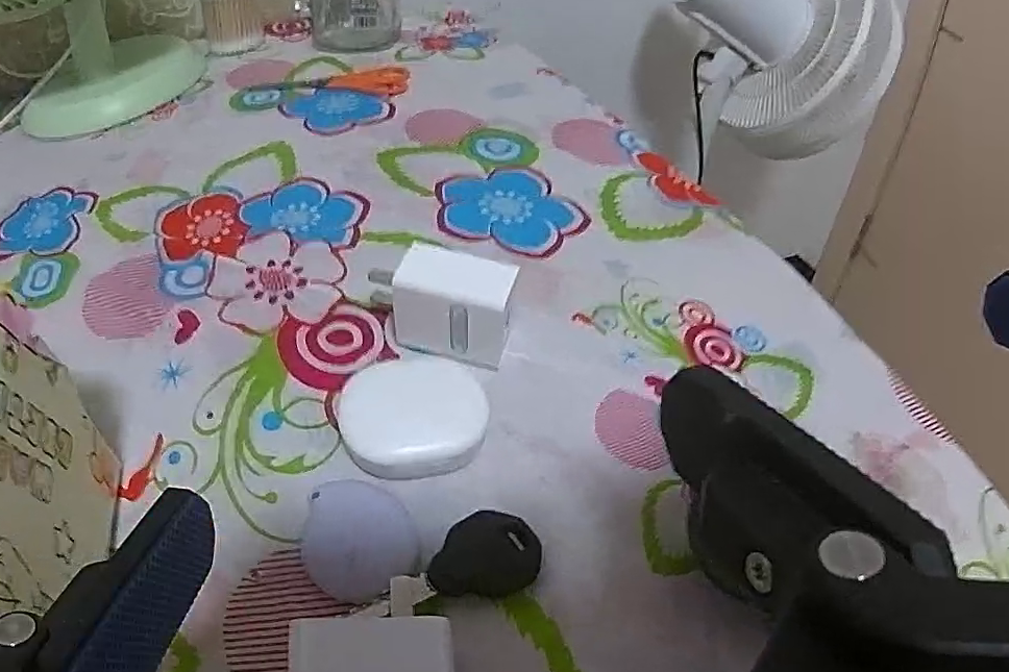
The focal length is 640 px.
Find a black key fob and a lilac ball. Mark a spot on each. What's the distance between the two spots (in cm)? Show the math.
Black key fob: pixel (494, 555), depth ≈ 19.7 cm
Lilac ball: pixel (353, 540), depth ≈ 19.4 cm
Gap across the image ≈ 4.5 cm
Depth gap = 19.7 - 19.4 = 0.3 cm
Straight-line distance = √(gap across the image² + depth gap²) = √(4.5² + 0.3²) = 4.5 cm
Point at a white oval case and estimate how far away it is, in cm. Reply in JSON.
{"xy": [416, 420], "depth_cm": 22.1}
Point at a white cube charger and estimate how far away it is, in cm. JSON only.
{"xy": [458, 303], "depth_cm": 24.2}
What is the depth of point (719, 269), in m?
0.313
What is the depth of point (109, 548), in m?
0.192
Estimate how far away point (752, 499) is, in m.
0.066
